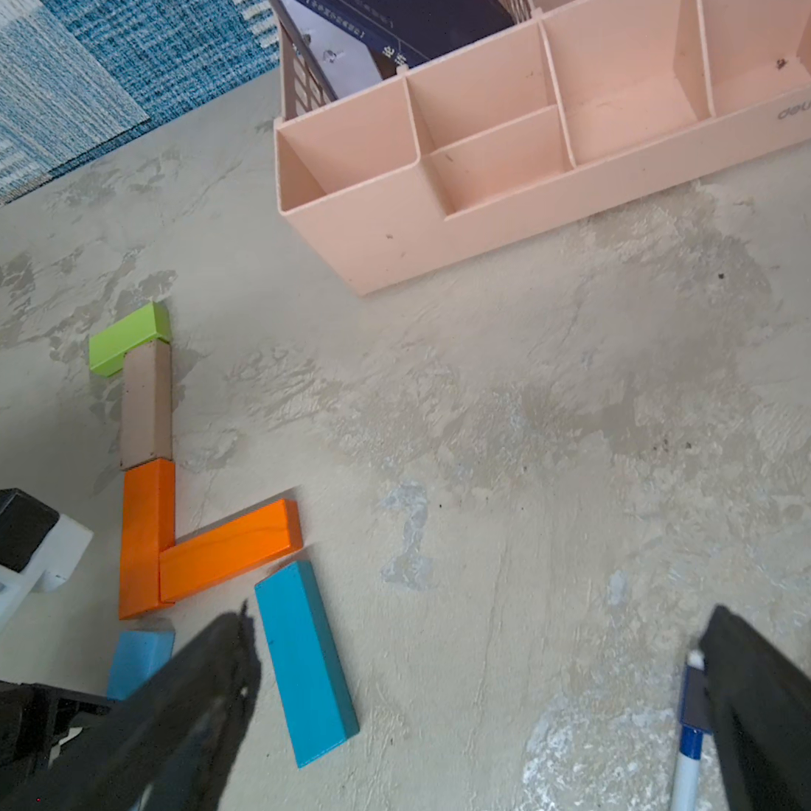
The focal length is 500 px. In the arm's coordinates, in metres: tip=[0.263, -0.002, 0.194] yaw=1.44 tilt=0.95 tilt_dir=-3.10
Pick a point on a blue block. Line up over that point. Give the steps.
Blue block: pixel (319, 712)
Where the gripper would land: (560, 648)
Gap right in the image ≈ -0.123 m
Gap up in the image ≈ -0.028 m
Image right, in the arm's axes = (cos(yaw), sin(yaw)) = (cos(1.44), sin(1.44)) = (0.130, 0.991)
Image up, in the arm's axes = (-sin(yaw), cos(yaw)) = (-0.991, 0.130)
Move = gap right · image right + gap up · image up = -0.123 · (0.130, 0.991) + (-0.028) · (-0.991, 0.130) = (0.012, -0.126) m
Target = tip + move = (0.263, -0.002) + (0.012, -0.126) = (0.275, -0.128) m
Length of the move = √(0.012² + (-0.126)²) = 0.127 m
Lined up before moving (within 0.02 m)? 0.127 ≥ 0.02, so no
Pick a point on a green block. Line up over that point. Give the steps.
Green block: pixel (142, 325)
Where the gripper would land: (560, 648)
Gap right in the image ≈ -0.307 m
Gap up in the image ≈ 0.205 m
Image right, in the arm's axes = (cos(yaw), sin(yaw)) = (cos(1.44), sin(1.44)) = (0.130, 0.991)
Image up, in the arm's axes = (-sin(yaw), cos(yaw)) = (-0.991, 0.130)
Move = gap right · image right + gap up · image up = -0.307 · (0.130, 0.991) + 0.205 · (-0.991, 0.130) = (-0.243, -0.278) m
Target = tip + move = (0.263, -0.002) + (-0.243, -0.278) = (0.020, -0.280) m
Length of the move = √((-0.243)² + (-0.278)²) = 0.369 m
Lined up before moving (within 0.02 m)? 0.369 ≥ 0.02, so no
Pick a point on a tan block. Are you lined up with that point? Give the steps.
Tan block: pixel (147, 374)
Where the gripper would land: (560, 648)
Gap right in the image ≈ -0.290 m
Gap up in the image ≈ 0.166 m
Image right, in the arm's axes = (cos(yaw), sin(yaw)) = (cos(1.44), sin(1.44)) = (0.130, 0.991)
Image up, in the arm's axes = (-sin(yaw), cos(yaw)) = (-0.991, 0.130)
Move = gap right · image right + gap up · image up = -0.290 · (0.130, 0.991) + 0.166 · (-0.991, 0.130) = (-0.202, -0.266) m
Target = tip + move = (0.263, -0.002) + (-0.202, -0.266) = (0.061, -0.268) m
Length of the move = √((-0.202)² + (-0.266)²) = 0.334 m
Lined up (within 0.02 m)? 0.334 ≥ 0.02, so no
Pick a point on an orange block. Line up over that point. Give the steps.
Orange block: pixel (260, 537)
Where the gripper would land: (560, 648)
Gap right in the image ≈ -0.174 m
Gap up in the image ≈ 0.054 m
Image right, in the arm's axes = (cos(yaw), sin(yaw)) = (cos(1.44), sin(1.44)) = (0.130, 0.991)
Image up, in the arm's axes = (-sin(yaw), cos(yaw)) = (-0.991, 0.130)
Move = gap right · image right + gap up · image up = -0.174 · (0.130, 0.991) + 0.054 · (-0.991, 0.130) = (-0.076, -0.165) m
Target = tip + move = (0.263, -0.002) + (-0.076, -0.165) = (0.187, -0.167) m
Length of the move = √((-0.076)² + (-0.165)²) = 0.182 m
Lined up before moving (within 0.02 m)? 0.182 ≥ 0.02, so no
